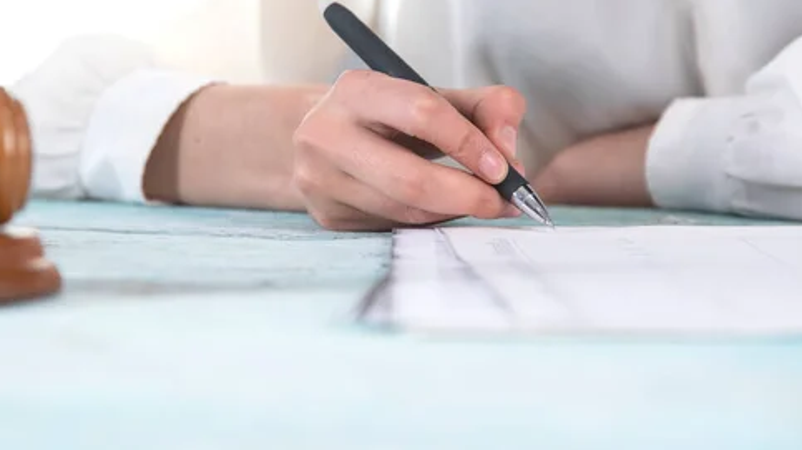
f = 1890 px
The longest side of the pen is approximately 13.0 centimetres.
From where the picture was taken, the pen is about 74.2 centimetres away.
